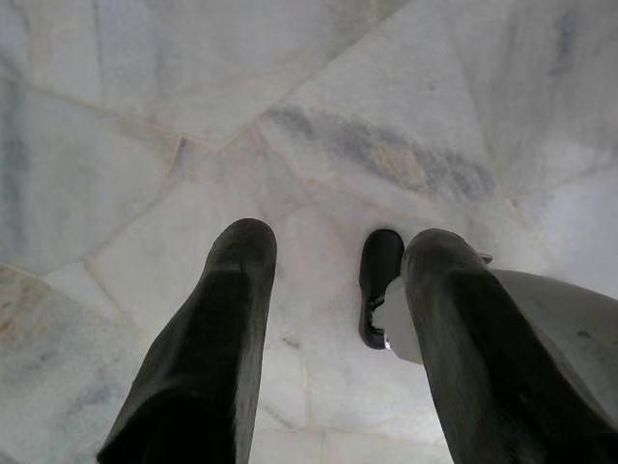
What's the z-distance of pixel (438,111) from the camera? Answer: roughly 0.632 m
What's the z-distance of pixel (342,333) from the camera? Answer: roughly 0.670 m
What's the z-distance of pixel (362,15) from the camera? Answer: roughly 0.625 m
